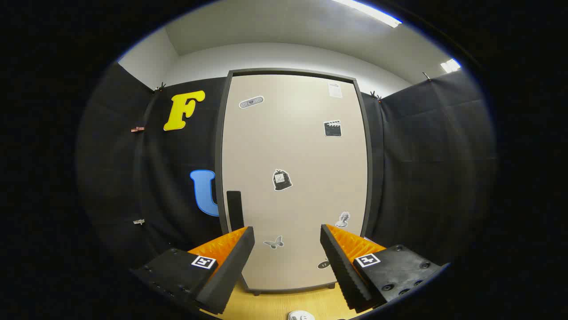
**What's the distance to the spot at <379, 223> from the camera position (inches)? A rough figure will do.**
About 35 inches

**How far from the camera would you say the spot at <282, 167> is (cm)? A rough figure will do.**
About 32 centimeters

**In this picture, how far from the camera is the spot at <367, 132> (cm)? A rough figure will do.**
About 35 centimeters

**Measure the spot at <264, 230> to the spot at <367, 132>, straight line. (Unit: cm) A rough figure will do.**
About 40 centimeters

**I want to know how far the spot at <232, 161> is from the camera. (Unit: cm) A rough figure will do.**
About 30 centimeters

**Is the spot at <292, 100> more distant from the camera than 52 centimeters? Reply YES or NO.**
NO

